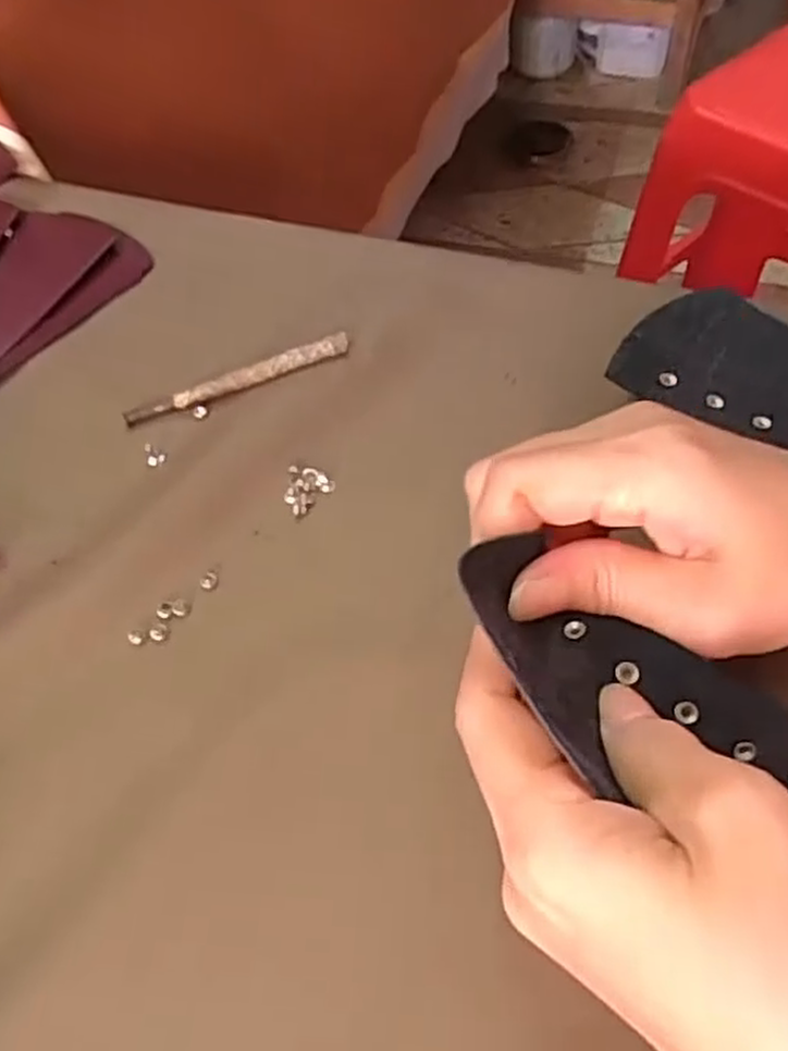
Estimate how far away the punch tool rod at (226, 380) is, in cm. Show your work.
Opposite edges: (124, 422), (350, 340)
True size ≈ 9.8 cm
Size in the image = √((350 − 124)² + (422 − 340)²) = 240 px
Focal length ≈ 830 px
Distance = focal length × true size ÷ size in the image = 830 × 9.8 ÷ 240 = 33.9 cm
